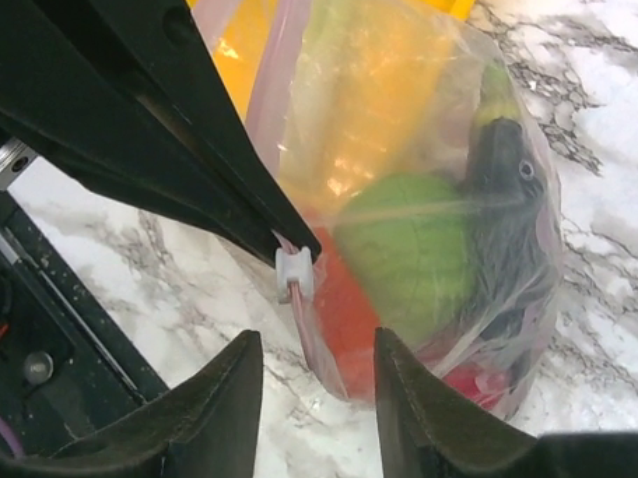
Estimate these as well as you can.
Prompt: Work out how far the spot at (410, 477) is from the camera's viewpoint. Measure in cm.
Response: 7.5 centimeters

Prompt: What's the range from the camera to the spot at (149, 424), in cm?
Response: 8.4 centimeters

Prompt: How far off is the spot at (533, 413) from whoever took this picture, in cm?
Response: 40.3 centimeters

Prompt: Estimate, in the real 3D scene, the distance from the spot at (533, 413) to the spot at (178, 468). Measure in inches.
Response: 15.4 inches

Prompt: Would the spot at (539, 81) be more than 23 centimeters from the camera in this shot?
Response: yep

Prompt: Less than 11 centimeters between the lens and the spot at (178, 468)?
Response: yep

